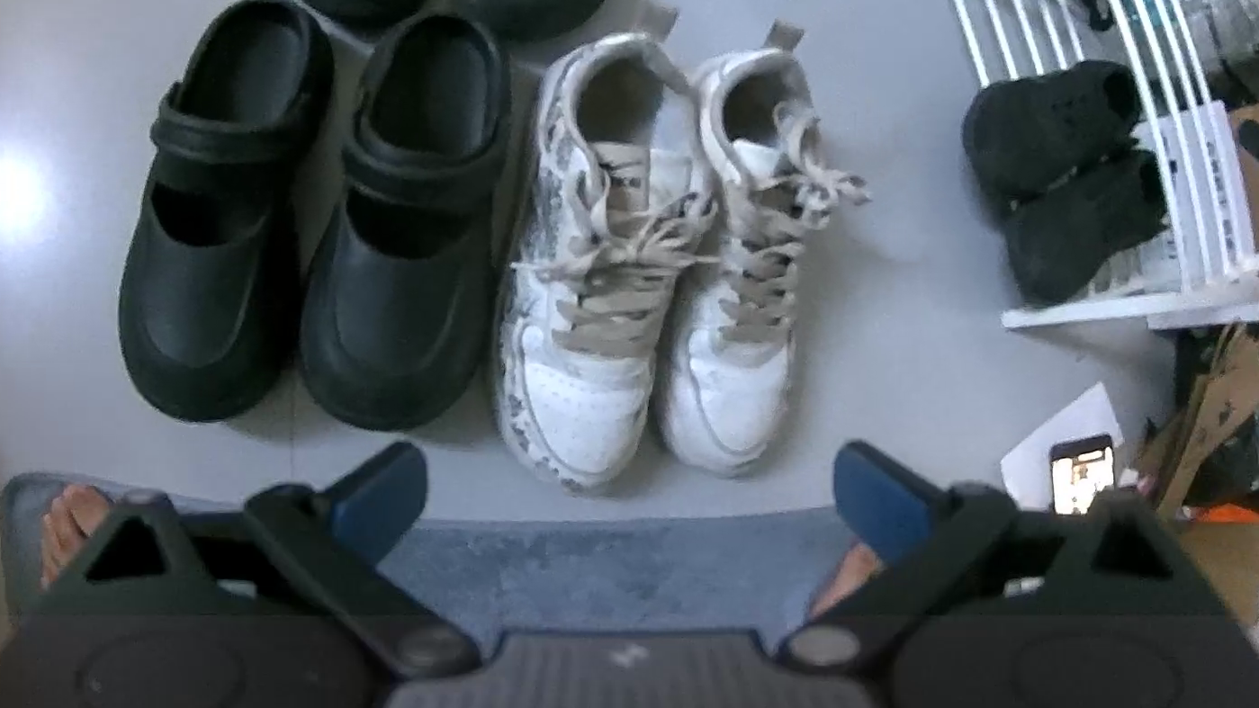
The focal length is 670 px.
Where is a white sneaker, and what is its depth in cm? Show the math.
Position in the image: (722, 390)
Opposite edges: (741, 470), (790, 52)
Apparent size = sqrt((790 - 741)^2 + (470 - 52)^2) = 421 px
Physical size: about 27.2 cm
Depth = focal length * physical size / apparent size = 670 * 27.2 / 421 = 43.3 cm
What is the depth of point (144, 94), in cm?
34.5
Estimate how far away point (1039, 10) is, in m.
0.682
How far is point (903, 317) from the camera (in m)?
0.544
